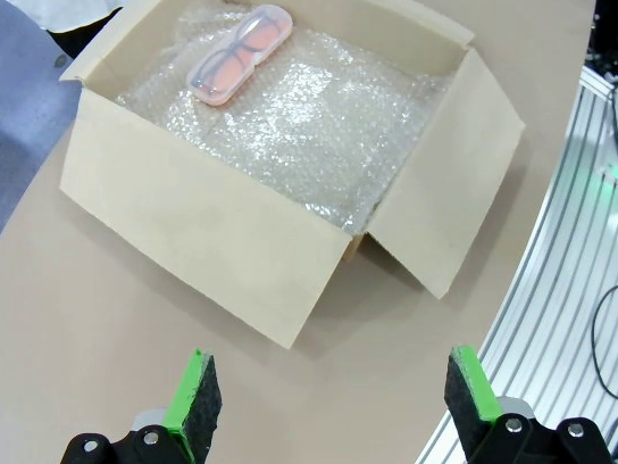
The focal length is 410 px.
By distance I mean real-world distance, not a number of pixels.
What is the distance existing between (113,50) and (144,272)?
26.6 centimetres

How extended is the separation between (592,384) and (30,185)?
0.90 m

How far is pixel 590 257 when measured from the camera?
58.9 cm

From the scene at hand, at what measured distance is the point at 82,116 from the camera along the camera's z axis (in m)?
0.40

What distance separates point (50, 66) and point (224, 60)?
1.81 m

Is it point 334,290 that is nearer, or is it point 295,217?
point 295,217

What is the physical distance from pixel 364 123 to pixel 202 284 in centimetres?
25.7

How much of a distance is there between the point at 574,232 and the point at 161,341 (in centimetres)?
65.1

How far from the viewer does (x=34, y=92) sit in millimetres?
1642

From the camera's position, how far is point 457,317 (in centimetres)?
42.0

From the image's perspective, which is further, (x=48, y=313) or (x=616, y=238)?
(x=616, y=238)

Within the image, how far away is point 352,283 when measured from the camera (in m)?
0.43

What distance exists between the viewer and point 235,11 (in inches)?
19.96

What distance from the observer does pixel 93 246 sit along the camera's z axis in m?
0.45

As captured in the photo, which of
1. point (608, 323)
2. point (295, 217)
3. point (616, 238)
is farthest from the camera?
point (616, 238)

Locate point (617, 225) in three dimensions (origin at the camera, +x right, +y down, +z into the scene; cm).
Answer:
(56.2, -1.7, 60.3)

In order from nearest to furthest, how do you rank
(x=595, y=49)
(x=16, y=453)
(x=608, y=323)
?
(x=16, y=453)
(x=608, y=323)
(x=595, y=49)

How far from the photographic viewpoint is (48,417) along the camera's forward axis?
393 millimetres

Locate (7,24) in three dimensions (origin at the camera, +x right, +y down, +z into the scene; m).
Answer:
(-1.869, -1.304, 1.823)

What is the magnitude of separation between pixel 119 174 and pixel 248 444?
313 millimetres

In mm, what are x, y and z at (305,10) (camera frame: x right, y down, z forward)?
(-6, -287, 482)

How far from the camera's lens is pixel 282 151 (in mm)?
461
